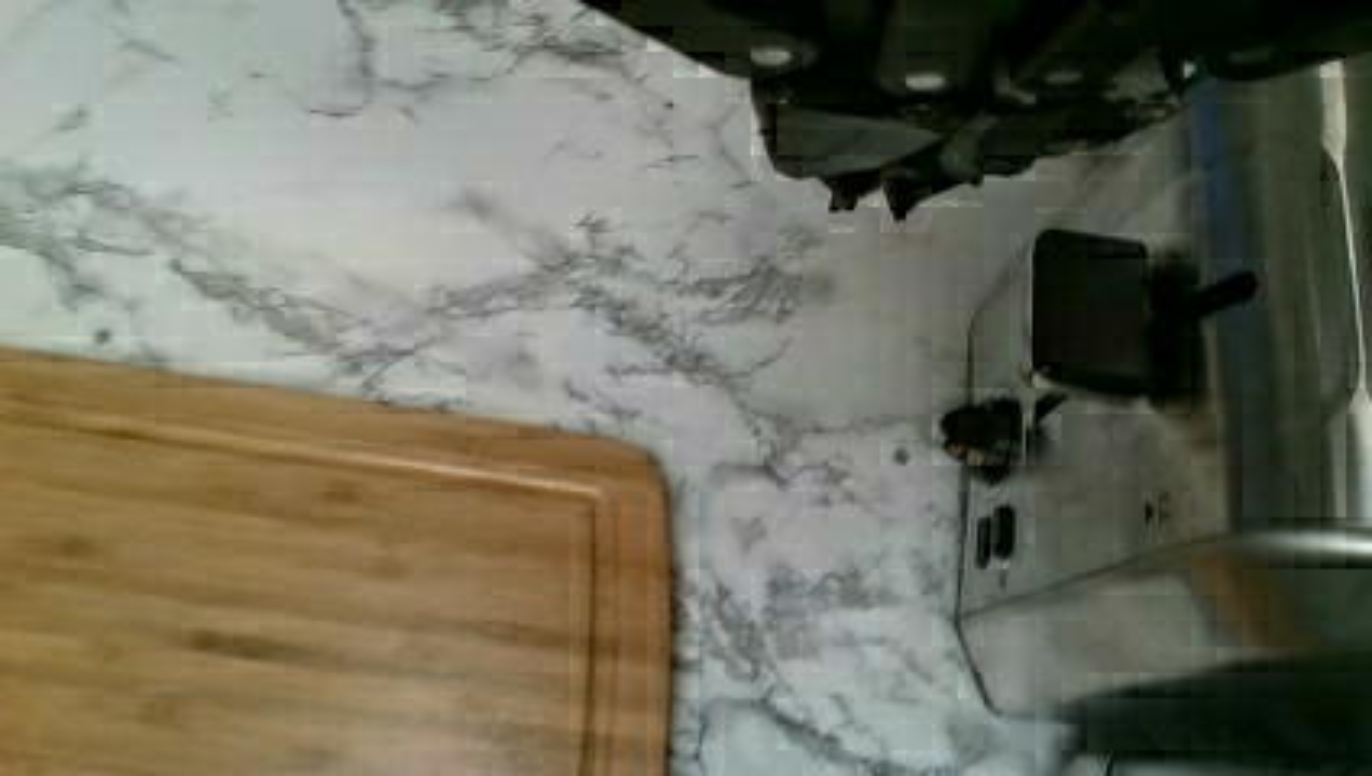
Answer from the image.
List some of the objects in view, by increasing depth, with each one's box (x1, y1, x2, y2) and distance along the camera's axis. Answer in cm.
1. silver toaster: [945, 58, 1372, 760], 22.6 cm
2. wooden cutting board: [0, 349, 670, 776], 31.8 cm

